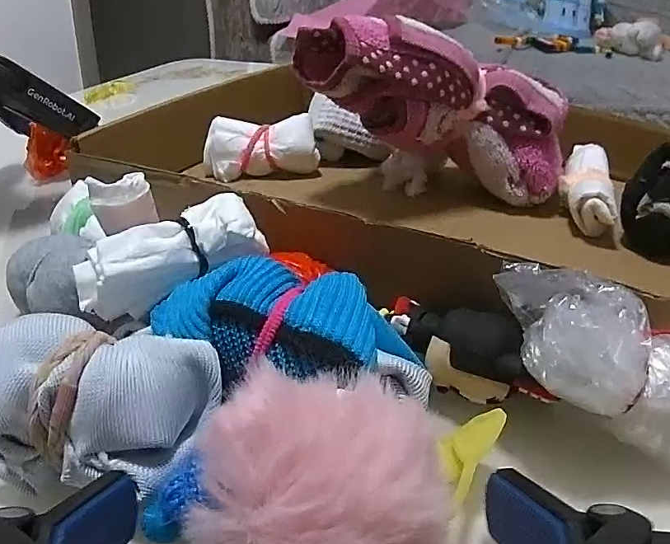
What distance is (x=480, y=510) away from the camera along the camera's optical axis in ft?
0.509

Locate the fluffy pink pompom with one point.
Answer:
(324, 508)

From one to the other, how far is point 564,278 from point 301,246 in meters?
0.102

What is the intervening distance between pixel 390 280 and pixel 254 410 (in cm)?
10.1

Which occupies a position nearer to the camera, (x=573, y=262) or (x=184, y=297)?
(x=184, y=297)

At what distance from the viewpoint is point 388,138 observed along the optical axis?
0.307 m

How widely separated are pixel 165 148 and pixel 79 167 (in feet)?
0.246

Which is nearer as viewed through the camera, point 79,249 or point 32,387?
point 32,387

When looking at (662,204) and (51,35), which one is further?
(51,35)

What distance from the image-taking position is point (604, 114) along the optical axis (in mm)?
357

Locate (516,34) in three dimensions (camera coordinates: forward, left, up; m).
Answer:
(1.312, -0.421, 0.562)

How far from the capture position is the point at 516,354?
0.176m

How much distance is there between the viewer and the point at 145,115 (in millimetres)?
354

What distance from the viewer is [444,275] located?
0.201 m

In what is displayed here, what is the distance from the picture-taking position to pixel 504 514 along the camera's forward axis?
0.112m

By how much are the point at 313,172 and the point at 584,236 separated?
0.164 m

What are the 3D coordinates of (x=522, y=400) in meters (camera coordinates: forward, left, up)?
(0.200, -0.065, -0.043)

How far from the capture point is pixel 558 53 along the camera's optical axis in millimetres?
1198
